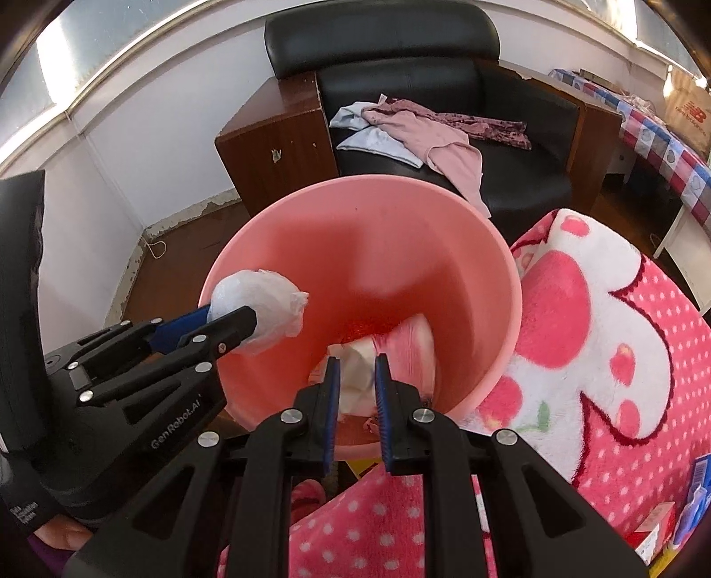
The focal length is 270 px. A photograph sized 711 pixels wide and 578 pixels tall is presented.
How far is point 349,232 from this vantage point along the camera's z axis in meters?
0.269

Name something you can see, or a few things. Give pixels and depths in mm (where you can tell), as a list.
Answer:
- pink plastic bucket [356, 231]: 270 mm
- crumpled white plastic bag [267, 294]: 160 mm
- pink dotted blanket [600, 311]

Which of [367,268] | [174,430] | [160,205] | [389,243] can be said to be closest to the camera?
[174,430]

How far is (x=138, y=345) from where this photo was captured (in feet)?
0.376

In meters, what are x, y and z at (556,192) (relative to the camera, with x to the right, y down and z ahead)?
(0.449, -0.227, 0.465)

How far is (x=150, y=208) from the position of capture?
1122 millimetres

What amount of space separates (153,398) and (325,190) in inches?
8.51

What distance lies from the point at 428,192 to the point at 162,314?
1.102m

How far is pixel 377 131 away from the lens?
56.9cm

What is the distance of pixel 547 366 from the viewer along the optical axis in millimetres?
138

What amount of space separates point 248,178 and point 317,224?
245mm

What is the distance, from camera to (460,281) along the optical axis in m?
0.238

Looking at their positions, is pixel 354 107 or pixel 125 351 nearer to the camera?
pixel 125 351

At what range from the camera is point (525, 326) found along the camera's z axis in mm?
151

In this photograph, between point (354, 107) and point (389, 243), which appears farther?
point (354, 107)

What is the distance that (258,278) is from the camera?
0.159 meters

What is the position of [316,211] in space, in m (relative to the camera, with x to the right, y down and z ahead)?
(-0.038, -0.077, 0.248)

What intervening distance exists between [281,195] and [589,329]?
47.2cm
